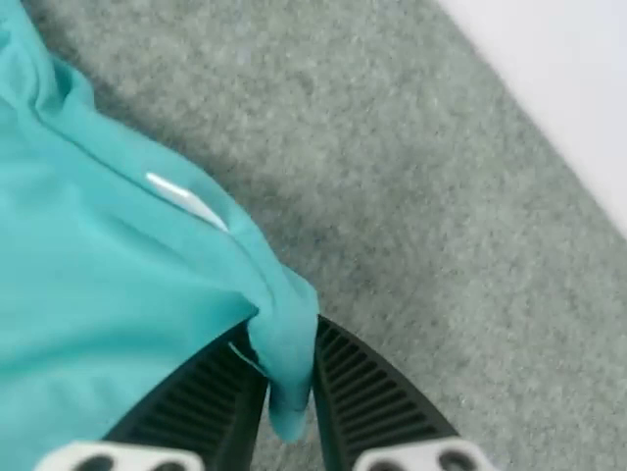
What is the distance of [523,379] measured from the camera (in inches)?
10.46

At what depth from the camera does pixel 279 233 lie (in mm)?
196

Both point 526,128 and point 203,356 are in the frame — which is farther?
point 526,128

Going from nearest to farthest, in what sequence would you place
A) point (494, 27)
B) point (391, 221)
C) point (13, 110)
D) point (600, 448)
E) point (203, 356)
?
point (203, 356) < point (13, 110) < point (391, 221) < point (494, 27) < point (600, 448)

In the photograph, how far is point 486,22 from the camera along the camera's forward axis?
25.2 cm

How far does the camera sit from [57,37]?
158 mm

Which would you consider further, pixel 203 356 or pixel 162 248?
pixel 162 248

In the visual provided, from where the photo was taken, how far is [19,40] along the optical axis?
132 millimetres

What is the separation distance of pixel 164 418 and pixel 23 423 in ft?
0.279

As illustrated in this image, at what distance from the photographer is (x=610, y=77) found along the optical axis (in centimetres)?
24.7

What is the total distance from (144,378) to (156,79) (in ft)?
0.366

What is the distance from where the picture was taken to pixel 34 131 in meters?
0.134

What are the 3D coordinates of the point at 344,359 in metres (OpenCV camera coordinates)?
(0.005, 0.030, 0.108)

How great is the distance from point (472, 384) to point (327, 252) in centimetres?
11.8

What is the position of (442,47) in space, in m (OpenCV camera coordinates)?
(0.065, -0.102, 0.241)

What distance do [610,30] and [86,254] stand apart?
10.43 inches

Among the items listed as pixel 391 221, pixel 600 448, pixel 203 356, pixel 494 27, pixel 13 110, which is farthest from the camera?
pixel 600 448

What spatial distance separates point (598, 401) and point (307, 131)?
0.884 ft

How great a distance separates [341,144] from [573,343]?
0.206 metres

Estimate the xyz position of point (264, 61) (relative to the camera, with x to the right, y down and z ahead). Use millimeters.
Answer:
(-26, -76, 194)

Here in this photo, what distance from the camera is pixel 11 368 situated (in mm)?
135

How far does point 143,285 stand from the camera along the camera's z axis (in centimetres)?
14.3

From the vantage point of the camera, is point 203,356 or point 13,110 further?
point 13,110
